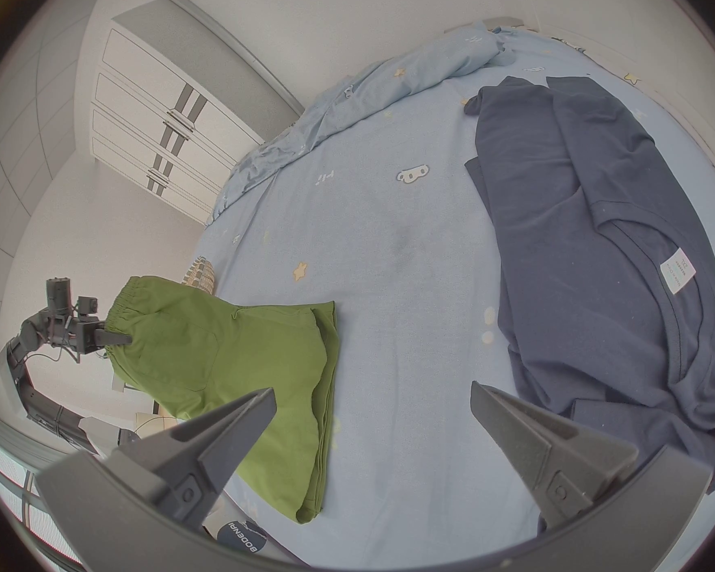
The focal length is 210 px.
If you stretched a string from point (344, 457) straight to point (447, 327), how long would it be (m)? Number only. 0.172
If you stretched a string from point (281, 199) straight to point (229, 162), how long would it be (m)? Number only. 1.271
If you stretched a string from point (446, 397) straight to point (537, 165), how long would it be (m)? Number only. 0.269
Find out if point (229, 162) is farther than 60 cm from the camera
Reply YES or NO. YES.
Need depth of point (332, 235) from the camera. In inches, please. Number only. 13.3
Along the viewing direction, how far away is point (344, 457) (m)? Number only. 0.183
